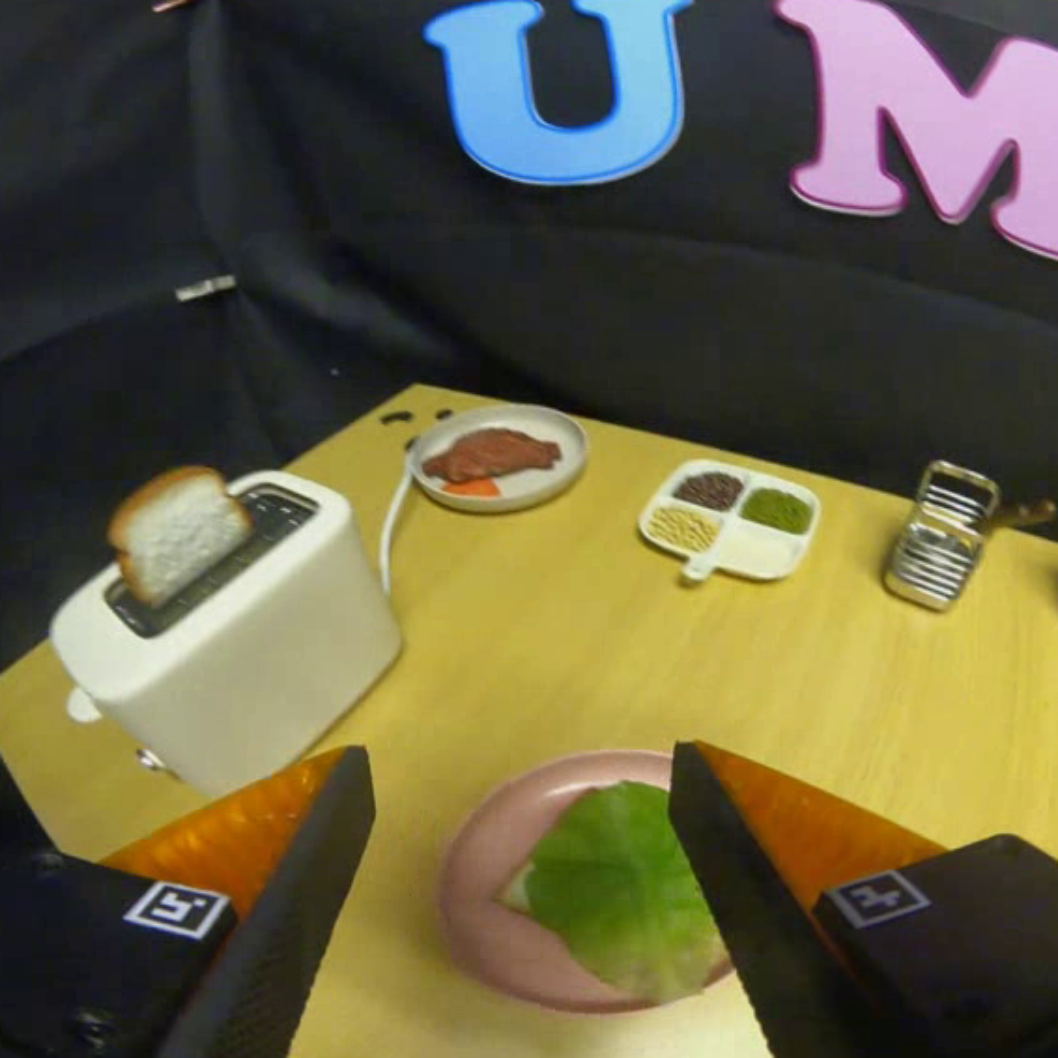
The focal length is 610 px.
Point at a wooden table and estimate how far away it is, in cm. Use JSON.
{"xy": [995, 718], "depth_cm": 34.5}
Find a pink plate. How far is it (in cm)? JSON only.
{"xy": [477, 868], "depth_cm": 30.8}
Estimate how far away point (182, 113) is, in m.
0.666
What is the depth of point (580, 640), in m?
0.478
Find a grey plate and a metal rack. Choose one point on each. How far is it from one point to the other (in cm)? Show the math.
Grey plate: at (565, 442), depth ≈ 70.0 cm
Metal rack: at (943, 539), depth ≈ 44.1 cm
Difference in the image plane ≈ 33.7 cm
Depth difference = 70.0 - 44.1 = 25.9 cm
Distance = √(difference in the image plane² + depth difference²) = √(33.7² + 25.9²) = 42.5 cm
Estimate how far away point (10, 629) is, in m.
0.703
